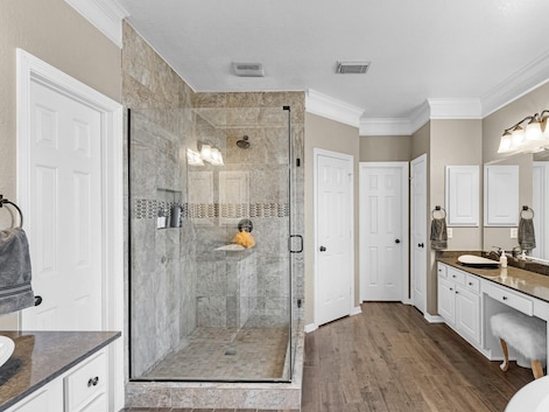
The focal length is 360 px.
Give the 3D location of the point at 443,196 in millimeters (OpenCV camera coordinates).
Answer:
(2031, -109, 4235)

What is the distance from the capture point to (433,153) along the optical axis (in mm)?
4253

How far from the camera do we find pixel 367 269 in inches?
205

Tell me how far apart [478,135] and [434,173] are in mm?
675

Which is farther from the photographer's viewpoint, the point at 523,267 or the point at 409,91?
the point at 409,91

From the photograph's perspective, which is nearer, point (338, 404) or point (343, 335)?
point (338, 404)

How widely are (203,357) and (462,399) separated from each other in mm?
2028

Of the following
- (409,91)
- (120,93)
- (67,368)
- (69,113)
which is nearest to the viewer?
(67,368)

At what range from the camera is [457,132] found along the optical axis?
4.23 metres

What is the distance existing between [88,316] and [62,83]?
1380mm

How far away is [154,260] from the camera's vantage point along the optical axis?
2.96 meters

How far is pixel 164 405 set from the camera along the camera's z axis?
248cm

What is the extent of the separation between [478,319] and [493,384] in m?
0.69

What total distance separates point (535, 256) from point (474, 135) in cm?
168

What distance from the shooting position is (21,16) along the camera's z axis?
178 cm

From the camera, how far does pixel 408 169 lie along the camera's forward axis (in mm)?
5112

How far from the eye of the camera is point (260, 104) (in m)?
4.06

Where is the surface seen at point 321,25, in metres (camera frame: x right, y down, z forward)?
(0.34, -1.29, 2.64)

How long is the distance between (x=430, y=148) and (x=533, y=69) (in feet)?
4.26

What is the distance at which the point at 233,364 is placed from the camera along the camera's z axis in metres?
2.88

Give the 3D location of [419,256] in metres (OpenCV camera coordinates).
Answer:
(1.94, 0.67, 4.72)

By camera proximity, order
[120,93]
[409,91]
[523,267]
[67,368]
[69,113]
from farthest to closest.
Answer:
[409,91]
[523,267]
[120,93]
[69,113]
[67,368]
